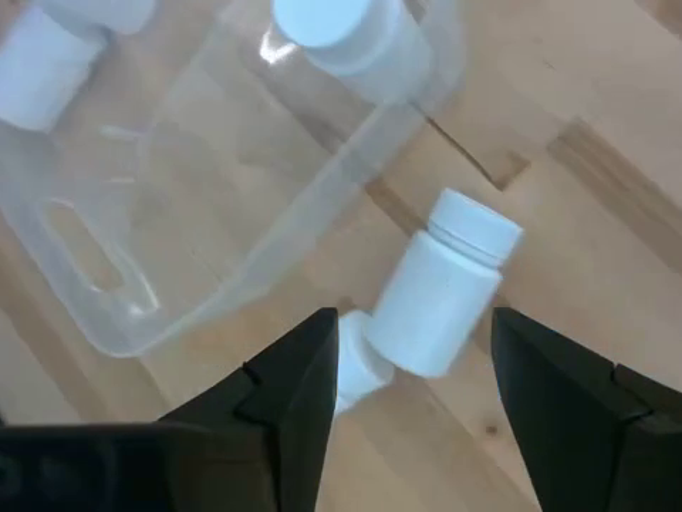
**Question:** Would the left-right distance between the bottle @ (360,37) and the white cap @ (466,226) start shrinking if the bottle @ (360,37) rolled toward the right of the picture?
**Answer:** yes

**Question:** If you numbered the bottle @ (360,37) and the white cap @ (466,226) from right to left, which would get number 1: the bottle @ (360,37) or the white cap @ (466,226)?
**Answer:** the white cap

